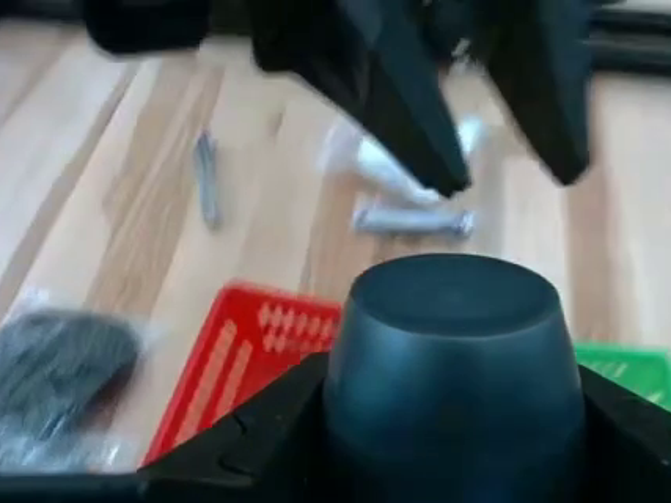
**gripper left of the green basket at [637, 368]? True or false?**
True.

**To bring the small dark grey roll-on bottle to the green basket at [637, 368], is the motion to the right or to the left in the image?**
Right.

